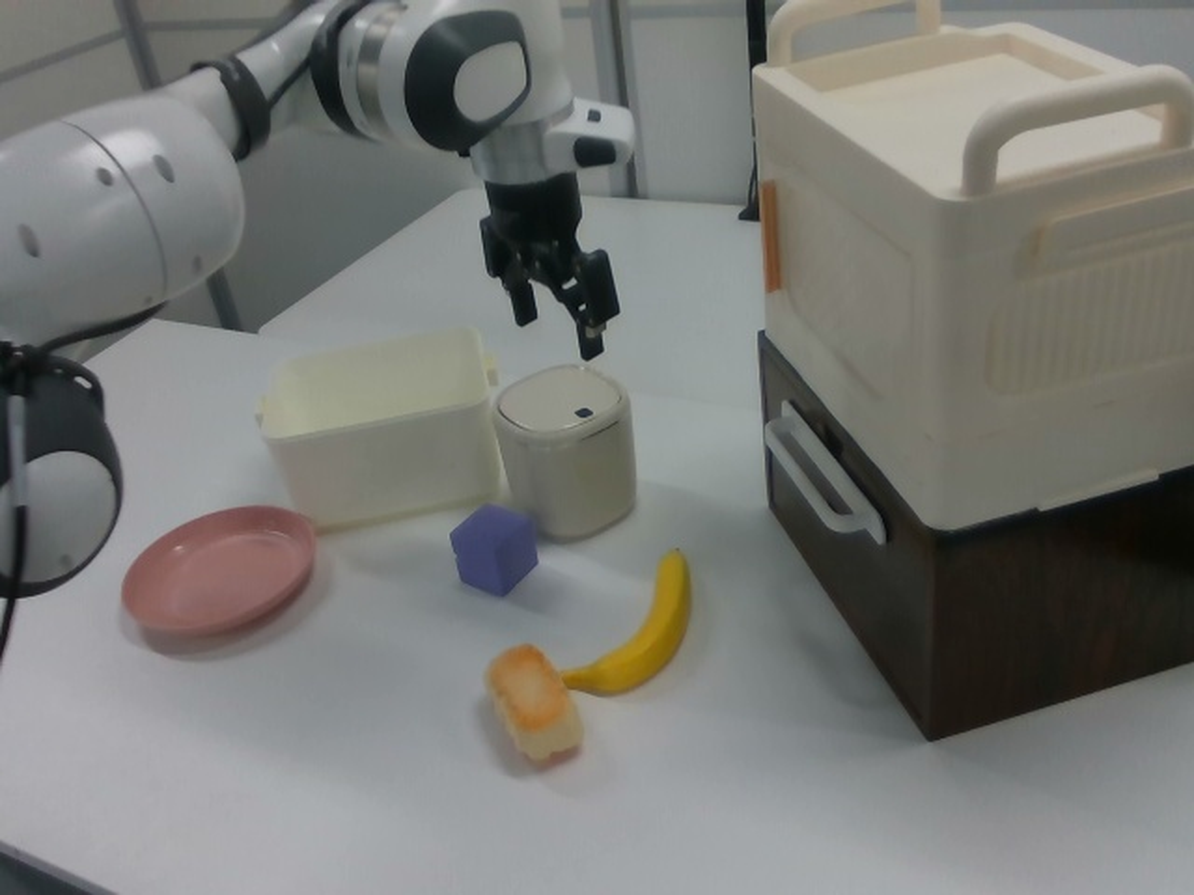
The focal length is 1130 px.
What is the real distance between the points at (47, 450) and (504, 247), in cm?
52.8
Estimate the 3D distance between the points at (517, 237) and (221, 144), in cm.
30.5
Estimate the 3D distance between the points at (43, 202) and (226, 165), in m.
0.11
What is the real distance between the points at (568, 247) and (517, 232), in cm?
4.3
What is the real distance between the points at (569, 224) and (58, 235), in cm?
43.2
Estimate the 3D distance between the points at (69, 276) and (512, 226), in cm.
39.7
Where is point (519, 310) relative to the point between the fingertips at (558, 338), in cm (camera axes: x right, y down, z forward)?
-3.6, -2.7, 1.4
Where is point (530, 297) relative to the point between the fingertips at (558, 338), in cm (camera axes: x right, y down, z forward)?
-2.6, -3.9, 1.7
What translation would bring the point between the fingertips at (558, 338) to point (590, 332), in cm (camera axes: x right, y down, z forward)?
2.8, 0.1, -5.8
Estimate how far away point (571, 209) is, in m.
0.91
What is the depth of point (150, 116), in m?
0.61
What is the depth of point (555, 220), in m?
0.90
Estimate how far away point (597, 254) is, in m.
0.90
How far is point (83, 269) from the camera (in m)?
0.57
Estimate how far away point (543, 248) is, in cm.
92.7
